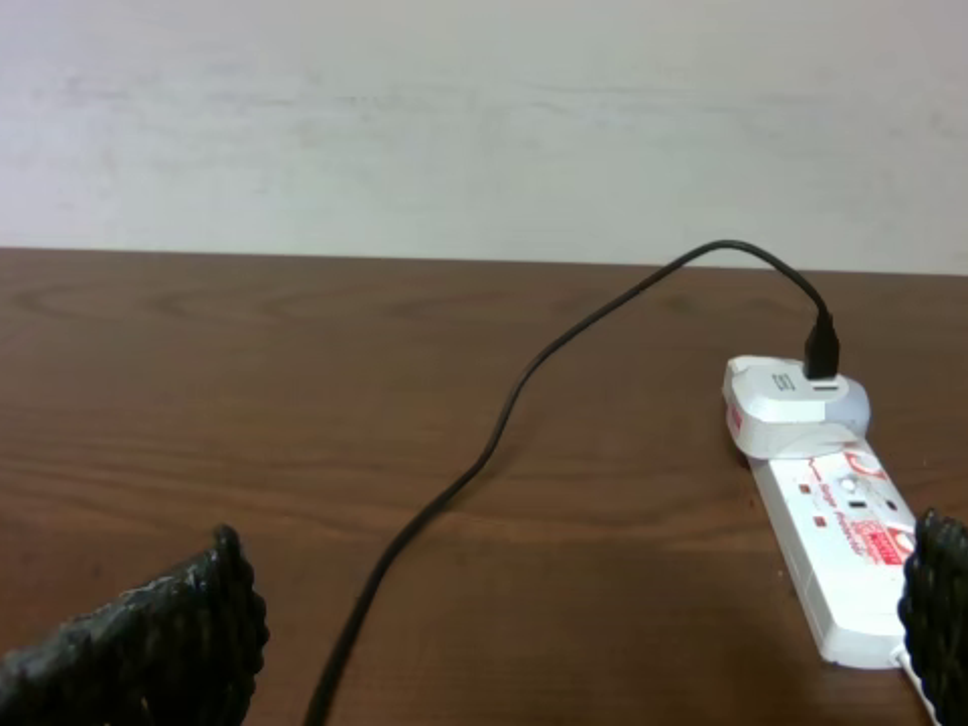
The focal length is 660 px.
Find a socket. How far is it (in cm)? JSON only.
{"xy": [837, 527], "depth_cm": 30.0}
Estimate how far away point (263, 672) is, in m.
0.260
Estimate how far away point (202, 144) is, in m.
0.565
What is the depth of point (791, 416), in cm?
33.2
